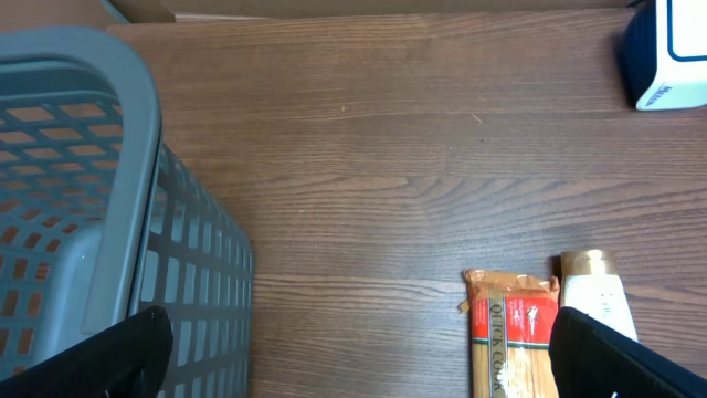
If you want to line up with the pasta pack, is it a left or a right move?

Right

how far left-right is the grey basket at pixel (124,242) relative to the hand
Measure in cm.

Left: 9.6 cm

